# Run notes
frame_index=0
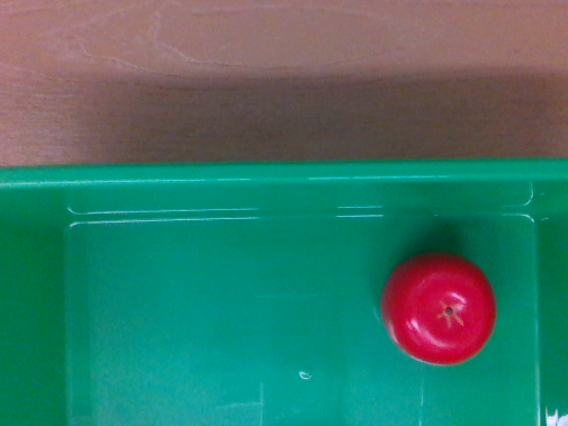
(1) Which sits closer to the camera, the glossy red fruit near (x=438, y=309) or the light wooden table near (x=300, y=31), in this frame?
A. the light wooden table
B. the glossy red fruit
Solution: B
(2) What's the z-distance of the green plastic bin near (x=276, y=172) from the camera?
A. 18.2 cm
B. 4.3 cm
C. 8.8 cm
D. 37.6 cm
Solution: D
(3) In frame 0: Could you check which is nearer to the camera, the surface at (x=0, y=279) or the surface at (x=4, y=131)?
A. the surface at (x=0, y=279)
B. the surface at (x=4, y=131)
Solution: A
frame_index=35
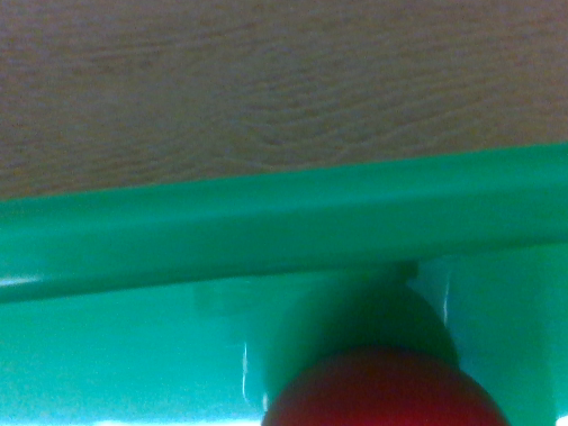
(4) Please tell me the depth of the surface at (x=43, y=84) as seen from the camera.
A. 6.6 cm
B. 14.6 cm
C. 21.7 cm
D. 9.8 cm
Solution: C
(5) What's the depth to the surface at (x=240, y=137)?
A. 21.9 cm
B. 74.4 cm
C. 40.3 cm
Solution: A
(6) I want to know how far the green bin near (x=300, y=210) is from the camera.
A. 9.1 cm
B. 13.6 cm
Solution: A
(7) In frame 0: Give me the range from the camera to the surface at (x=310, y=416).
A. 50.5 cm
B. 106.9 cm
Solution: A
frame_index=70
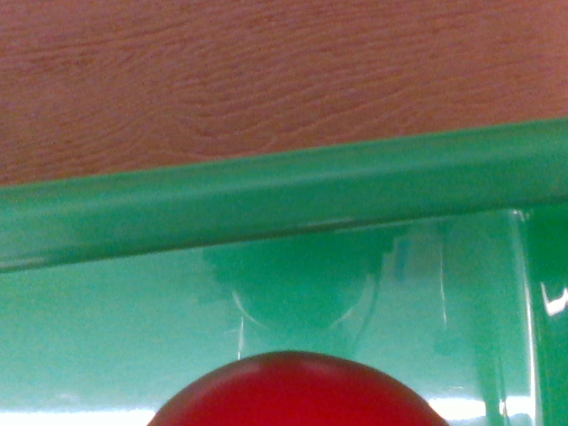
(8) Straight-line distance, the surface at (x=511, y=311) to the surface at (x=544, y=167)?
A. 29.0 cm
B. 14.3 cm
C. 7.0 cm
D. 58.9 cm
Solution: B
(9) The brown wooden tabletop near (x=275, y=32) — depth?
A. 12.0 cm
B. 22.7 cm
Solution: B
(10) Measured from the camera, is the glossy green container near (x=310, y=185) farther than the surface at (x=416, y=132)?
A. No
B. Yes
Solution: A
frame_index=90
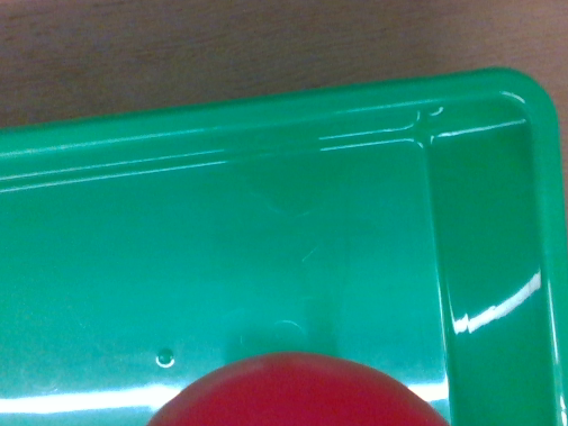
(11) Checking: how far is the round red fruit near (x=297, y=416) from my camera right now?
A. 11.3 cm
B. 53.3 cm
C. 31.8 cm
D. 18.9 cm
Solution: A
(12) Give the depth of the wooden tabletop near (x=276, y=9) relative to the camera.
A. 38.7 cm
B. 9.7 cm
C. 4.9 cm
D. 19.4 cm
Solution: A
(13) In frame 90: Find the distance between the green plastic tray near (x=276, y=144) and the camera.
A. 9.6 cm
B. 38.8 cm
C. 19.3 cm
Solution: B
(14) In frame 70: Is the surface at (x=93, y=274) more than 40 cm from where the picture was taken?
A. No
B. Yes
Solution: A
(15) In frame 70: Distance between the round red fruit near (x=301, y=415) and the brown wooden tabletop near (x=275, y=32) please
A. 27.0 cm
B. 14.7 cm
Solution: B
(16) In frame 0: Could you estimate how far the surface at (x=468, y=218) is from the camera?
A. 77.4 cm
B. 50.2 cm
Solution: B
